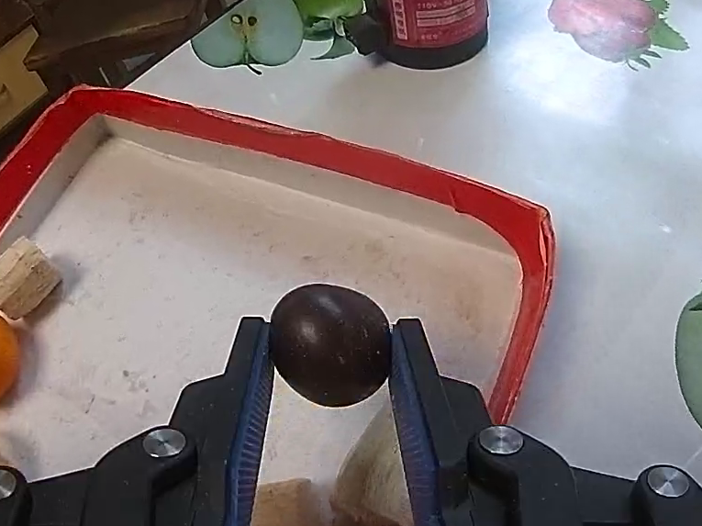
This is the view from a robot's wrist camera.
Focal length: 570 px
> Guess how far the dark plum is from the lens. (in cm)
11.1cm
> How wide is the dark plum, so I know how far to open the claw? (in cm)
2.6cm
